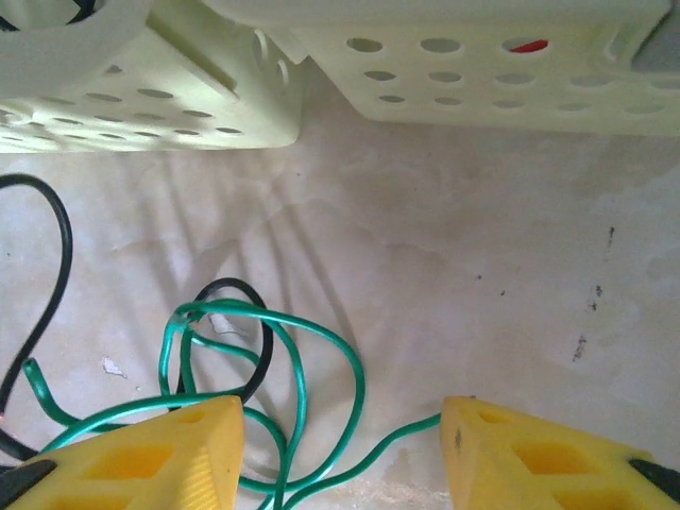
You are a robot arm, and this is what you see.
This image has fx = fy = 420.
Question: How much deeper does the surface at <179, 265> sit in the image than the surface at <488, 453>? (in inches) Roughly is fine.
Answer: 3

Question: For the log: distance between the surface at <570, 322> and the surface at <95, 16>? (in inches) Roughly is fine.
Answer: 5

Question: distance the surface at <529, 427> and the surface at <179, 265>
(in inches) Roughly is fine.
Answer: 5

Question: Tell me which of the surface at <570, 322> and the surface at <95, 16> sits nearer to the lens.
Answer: surface at <95, 16>

